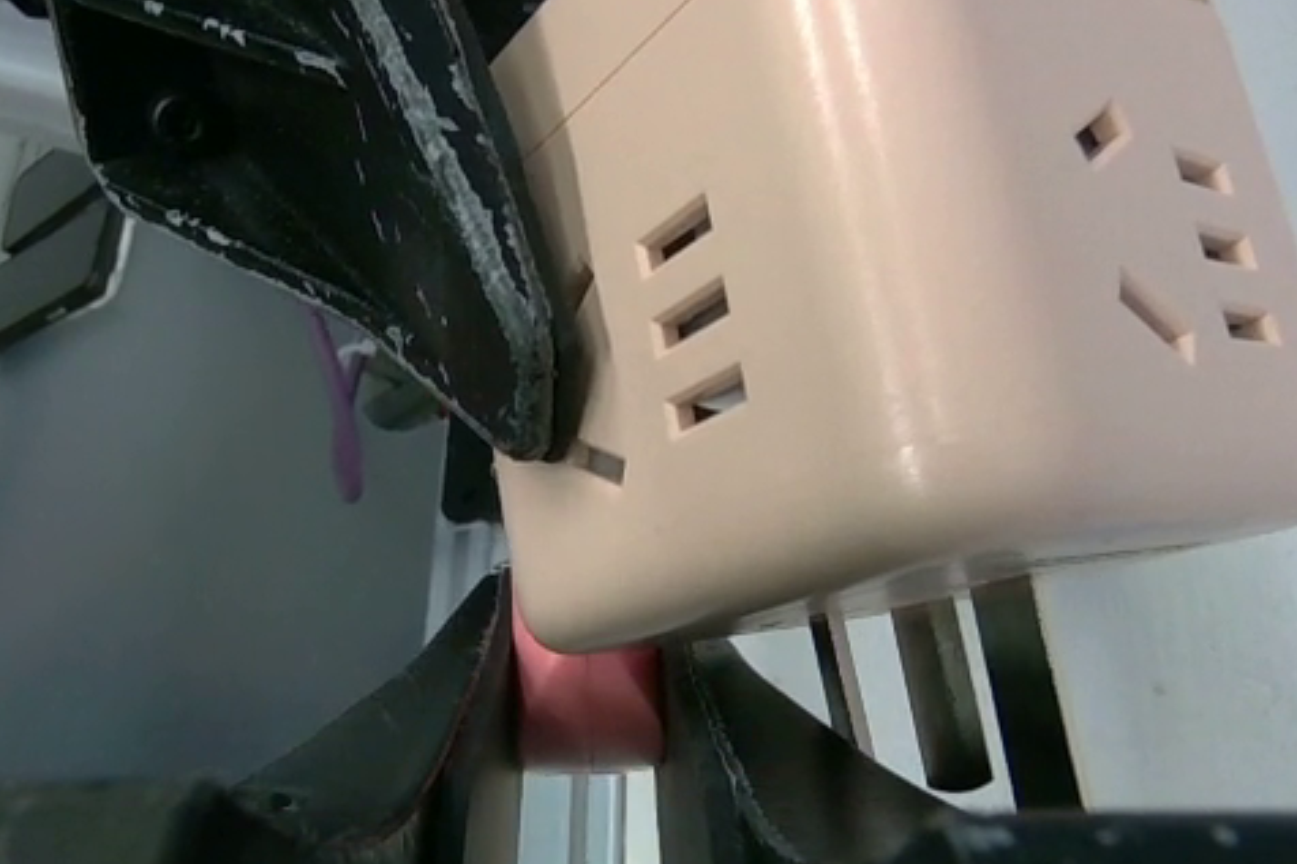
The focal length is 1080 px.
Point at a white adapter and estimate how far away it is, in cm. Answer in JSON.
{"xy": [900, 178], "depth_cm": 6.4}
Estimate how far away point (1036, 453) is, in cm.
6.2
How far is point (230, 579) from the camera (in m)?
0.502
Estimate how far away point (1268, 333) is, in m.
0.082
